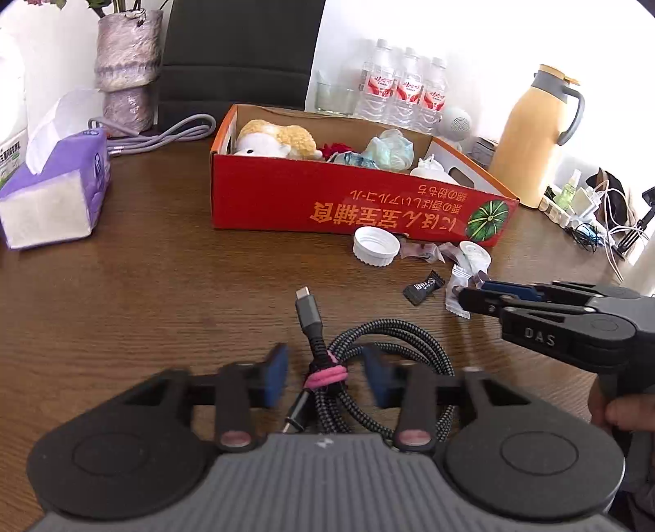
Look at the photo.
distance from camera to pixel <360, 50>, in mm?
493 mm or so.
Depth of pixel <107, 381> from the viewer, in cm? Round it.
The camera is 13 cm from pixel <107, 381>.
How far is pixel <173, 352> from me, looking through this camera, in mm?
Roughly 160 mm from the viewpoint.
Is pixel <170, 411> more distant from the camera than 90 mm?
nope
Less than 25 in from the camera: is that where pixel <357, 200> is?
yep
